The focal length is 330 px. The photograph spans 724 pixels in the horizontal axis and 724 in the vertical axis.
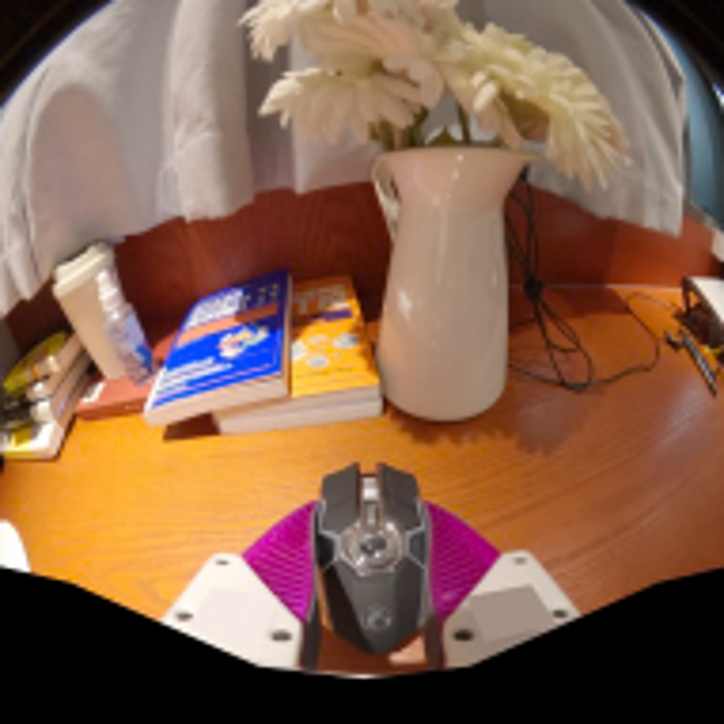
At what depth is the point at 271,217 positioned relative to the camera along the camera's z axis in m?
0.373

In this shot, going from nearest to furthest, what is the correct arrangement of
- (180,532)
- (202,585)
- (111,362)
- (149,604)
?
(202,585), (149,604), (180,532), (111,362)

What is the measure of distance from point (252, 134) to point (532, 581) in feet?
1.289

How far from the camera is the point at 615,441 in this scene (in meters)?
0.240

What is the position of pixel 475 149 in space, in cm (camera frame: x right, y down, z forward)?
(6.1, -11.6, 14.5)

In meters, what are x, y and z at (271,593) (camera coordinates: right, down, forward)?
(-0.027, 0.067, 0.076)

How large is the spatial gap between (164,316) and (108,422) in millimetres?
180

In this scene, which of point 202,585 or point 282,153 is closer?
point 202,585

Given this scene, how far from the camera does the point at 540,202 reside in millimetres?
394

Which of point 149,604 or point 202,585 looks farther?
point 149,604

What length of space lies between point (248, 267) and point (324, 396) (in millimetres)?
236

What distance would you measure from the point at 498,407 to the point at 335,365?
156mm

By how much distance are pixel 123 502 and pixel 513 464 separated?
0.352m

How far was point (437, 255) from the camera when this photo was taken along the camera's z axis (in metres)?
0.213

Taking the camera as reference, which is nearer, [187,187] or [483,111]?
[483,111]

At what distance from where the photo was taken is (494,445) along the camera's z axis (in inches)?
10.19

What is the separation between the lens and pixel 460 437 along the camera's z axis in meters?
0.269

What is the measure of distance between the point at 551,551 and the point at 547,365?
0.214 meters

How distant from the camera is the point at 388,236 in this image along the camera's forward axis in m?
0.412

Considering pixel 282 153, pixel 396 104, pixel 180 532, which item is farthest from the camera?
pixel 282 153

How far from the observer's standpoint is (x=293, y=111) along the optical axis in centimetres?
14.3

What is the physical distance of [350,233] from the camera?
1.323 ft

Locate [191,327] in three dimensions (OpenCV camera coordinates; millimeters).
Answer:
(-200, -42, 352)
